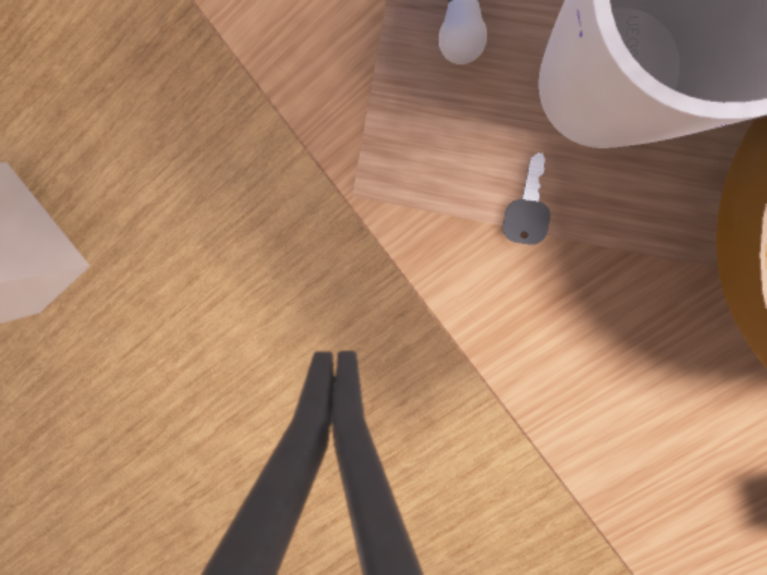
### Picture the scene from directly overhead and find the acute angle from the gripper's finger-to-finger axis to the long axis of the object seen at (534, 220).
approximately 81°

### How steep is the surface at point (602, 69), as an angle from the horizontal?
approximately 90°

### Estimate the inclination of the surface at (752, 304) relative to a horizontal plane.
approximately 89°

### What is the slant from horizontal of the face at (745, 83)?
approximately 89°

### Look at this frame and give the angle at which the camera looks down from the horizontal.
approximately 76°

